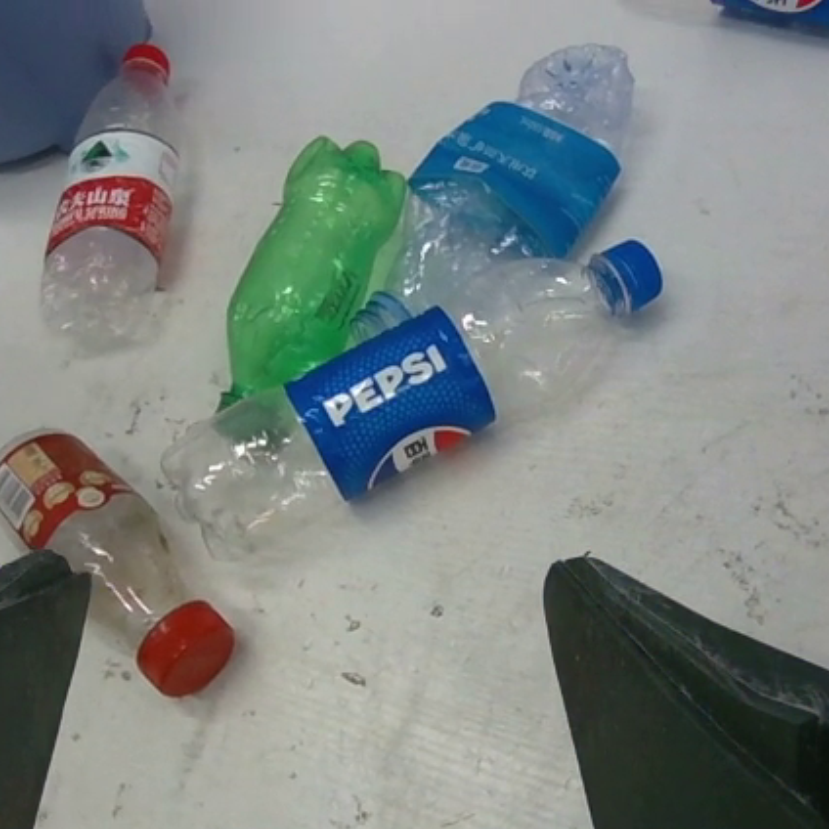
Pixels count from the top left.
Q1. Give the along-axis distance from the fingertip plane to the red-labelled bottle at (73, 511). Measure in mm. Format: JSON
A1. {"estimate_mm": 146}

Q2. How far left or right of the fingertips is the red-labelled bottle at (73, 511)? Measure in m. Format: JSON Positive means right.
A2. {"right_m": -0.110}

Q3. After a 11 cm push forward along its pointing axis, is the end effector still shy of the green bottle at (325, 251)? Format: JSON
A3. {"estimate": true}

